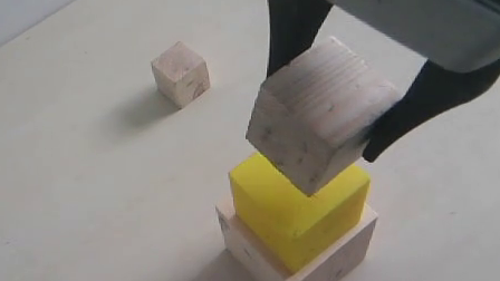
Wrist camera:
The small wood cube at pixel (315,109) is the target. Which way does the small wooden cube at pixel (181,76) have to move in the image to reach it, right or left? Right
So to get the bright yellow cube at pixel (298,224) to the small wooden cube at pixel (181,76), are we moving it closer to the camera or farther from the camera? Farther
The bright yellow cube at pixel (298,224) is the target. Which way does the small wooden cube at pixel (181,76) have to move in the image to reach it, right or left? Right
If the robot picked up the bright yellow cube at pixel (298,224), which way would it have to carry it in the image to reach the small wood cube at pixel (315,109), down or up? Up
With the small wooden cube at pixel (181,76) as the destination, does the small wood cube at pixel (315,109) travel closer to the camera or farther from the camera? Farther
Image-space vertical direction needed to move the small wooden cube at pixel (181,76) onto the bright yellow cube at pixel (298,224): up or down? Down
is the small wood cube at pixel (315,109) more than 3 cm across Yes
